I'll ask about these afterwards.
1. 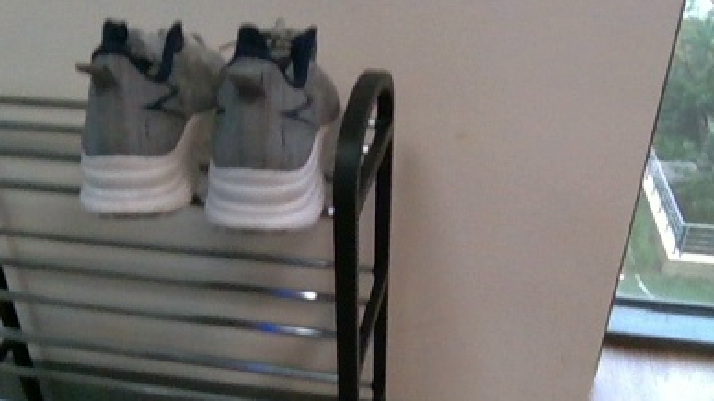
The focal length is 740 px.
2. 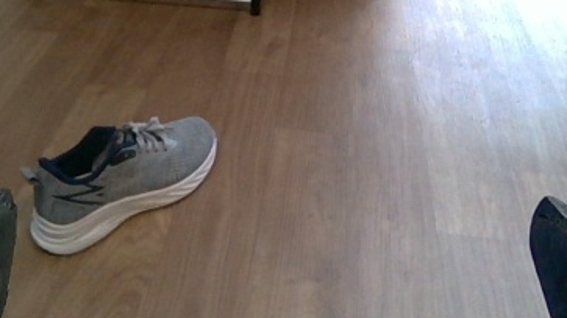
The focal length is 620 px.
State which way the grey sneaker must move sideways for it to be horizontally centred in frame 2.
Right.

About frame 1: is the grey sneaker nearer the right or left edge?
Left.

